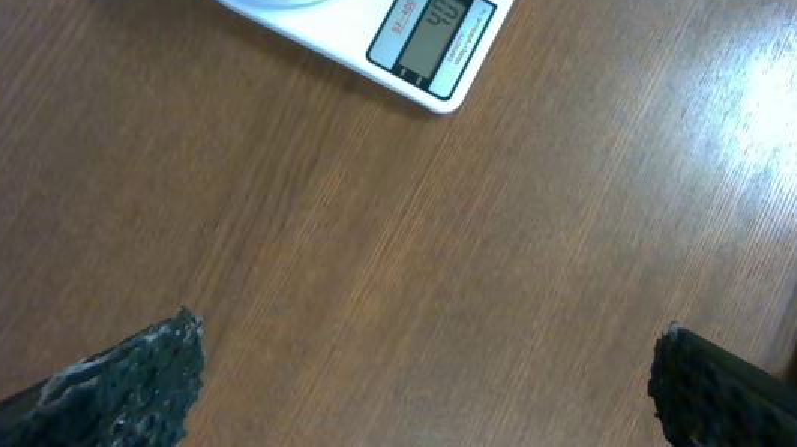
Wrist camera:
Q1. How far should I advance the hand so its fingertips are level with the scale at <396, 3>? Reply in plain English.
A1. Something like 23.3cm.

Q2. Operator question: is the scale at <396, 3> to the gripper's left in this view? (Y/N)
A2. Y

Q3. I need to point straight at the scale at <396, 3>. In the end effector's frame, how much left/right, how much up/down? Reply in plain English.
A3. Go 2.3cm left and 3.8cm up.

